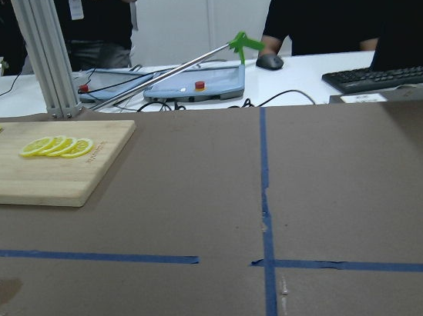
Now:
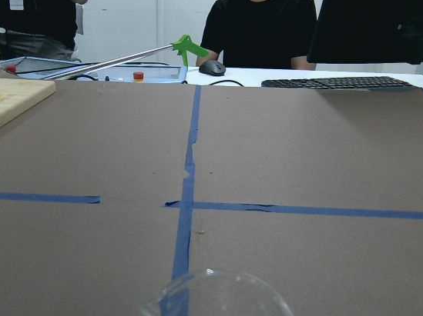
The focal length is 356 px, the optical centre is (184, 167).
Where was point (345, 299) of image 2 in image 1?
out of view
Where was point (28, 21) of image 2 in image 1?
[87, 28]
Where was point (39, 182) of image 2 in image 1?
[147, 241]
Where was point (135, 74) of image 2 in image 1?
[196, 84]
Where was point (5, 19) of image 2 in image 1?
[67, 29]
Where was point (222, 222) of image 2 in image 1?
[301, 282]
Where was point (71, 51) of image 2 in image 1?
[129, 51]
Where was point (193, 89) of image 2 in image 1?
[257, 114]
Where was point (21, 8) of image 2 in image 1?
[82, 16]
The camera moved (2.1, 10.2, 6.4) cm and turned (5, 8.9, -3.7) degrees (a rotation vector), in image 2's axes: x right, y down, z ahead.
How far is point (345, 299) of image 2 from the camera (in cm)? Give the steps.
Same point in image 1: out of view, so can't triangulate
Depth by eye ≈ 21.0 cm
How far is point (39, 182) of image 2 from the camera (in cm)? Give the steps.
Same point in image 1: (147, 241)
Lens distortion: small
Corrected for the turn = (147, 241) rotated by (-5, -8.9, 3.7) degrees = (82, 272)
Shift in y = 272 − 182 = 90 px
Pixels from centre = 272 − 167 = 105 px
Depth = (focal length × move down − pixels from centre × move ahead) ÷ shift = (356 × 10.2 − 105 × 6.4) ÷ 90 = (3631.2 − 672) ÷ 90 = 2959.2 ÷ 90 = 32.9 cm
